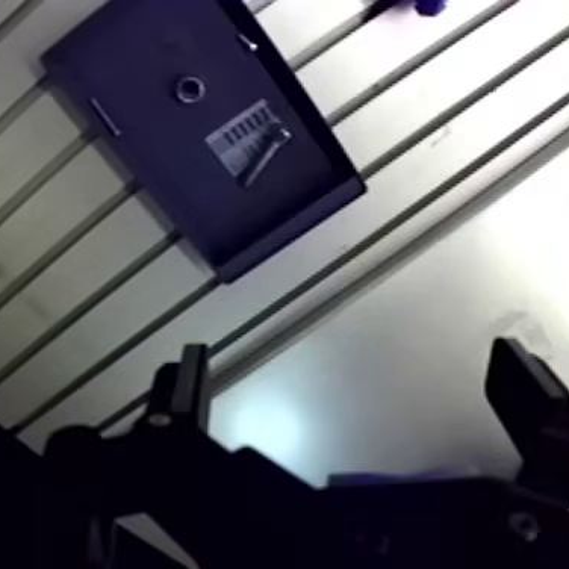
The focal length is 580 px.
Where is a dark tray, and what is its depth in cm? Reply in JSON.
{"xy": [152, 44], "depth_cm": 36.0}
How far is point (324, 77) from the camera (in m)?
0.390
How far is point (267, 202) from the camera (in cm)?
42.4
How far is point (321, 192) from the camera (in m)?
0.425
